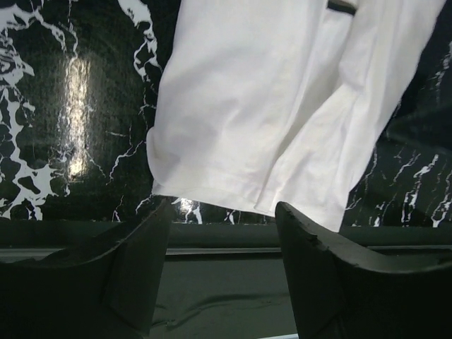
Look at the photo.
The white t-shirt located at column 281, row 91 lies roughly six inches from the fingertips.
